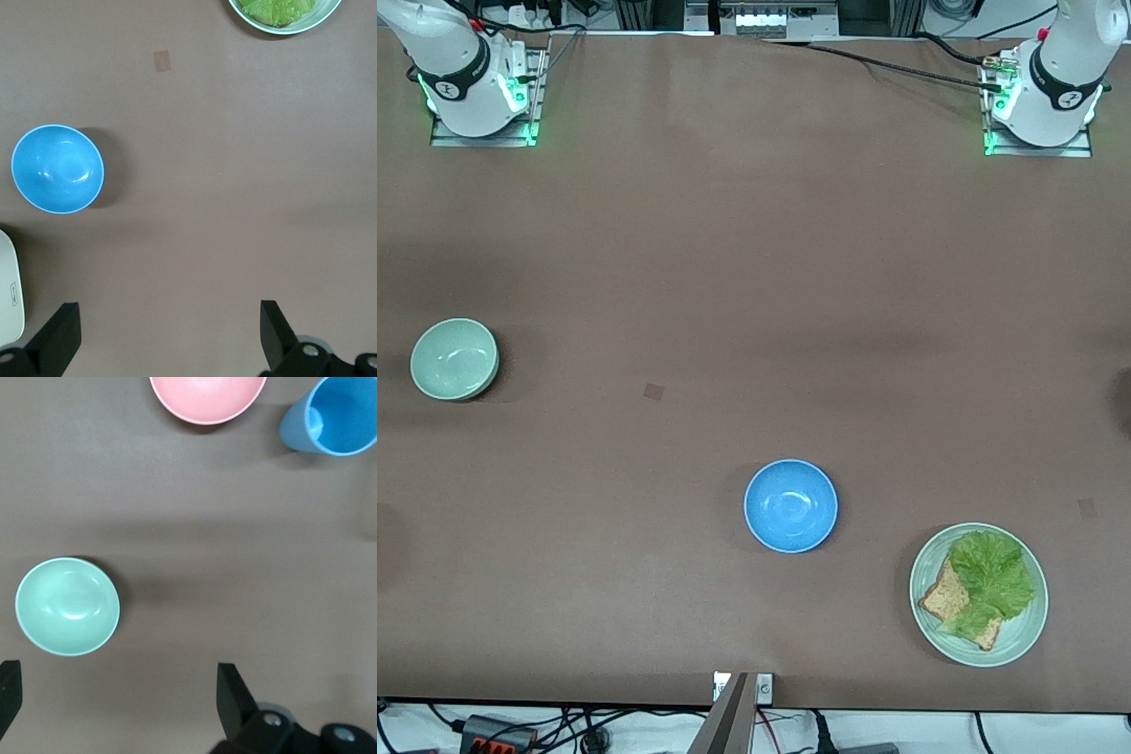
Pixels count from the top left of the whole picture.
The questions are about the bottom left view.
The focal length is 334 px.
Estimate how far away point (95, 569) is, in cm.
44.8
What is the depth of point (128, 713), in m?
0.522
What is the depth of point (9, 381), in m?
0.423
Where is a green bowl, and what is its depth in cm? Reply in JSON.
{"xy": [67, 607], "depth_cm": 47.8}
